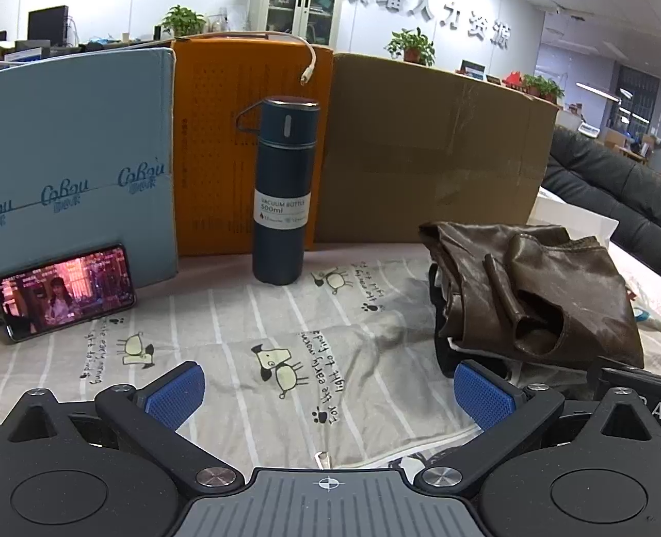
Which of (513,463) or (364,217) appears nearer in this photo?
(513,463)

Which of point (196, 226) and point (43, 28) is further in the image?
point (43, 28)

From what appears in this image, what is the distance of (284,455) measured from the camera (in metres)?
0.271

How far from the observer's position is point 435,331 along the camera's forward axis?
0.414 m

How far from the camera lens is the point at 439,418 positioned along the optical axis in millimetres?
320

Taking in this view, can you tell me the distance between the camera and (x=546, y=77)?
5092mm

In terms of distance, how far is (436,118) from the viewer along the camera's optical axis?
516 mm

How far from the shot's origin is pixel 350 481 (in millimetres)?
60

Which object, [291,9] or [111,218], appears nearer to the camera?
[111,218]

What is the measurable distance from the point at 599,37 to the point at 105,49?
6750mm

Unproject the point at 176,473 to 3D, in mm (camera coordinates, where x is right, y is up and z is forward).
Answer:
(-29, -38, 60)

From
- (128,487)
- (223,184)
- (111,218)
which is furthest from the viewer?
(223,184)

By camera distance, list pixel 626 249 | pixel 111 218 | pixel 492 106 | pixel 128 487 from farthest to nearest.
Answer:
pixel 626 249
pixel 492 106
pixel 111 218
pixel 128 487

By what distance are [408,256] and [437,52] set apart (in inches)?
179.34

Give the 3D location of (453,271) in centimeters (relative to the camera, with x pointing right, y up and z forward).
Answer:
(12.1, -0.2, 36.6)

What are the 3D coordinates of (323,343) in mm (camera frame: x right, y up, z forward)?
(-7, -72, 369)

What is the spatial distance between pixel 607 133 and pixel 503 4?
2.840 metres

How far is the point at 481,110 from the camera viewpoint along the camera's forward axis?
52.6cm

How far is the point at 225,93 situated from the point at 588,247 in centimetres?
49.2

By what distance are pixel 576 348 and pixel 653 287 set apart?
1.967ft

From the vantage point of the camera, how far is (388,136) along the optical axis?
0.515 metres

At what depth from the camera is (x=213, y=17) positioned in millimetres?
2991

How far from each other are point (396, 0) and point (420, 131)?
4228mm
